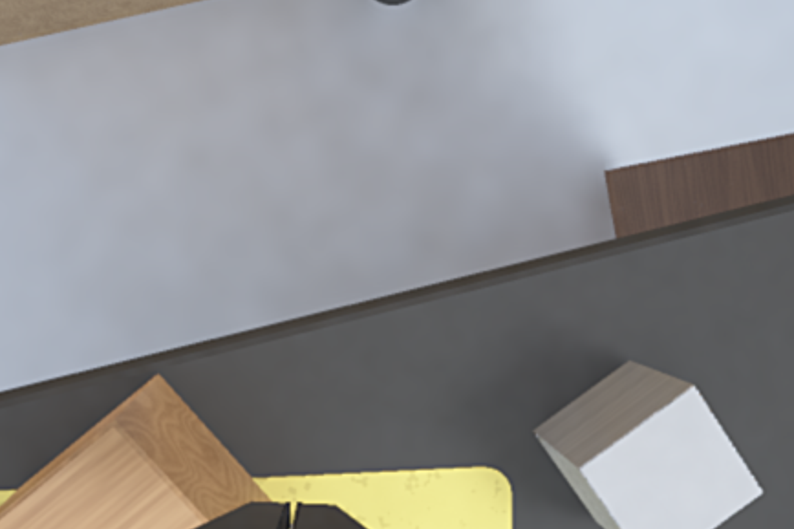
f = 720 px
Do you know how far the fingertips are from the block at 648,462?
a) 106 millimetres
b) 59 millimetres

a)

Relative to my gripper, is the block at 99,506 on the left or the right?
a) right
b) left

b)

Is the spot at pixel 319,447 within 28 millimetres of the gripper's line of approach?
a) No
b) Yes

b)

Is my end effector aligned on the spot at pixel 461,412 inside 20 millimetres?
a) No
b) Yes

a)

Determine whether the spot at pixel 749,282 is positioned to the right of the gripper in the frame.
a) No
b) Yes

b)

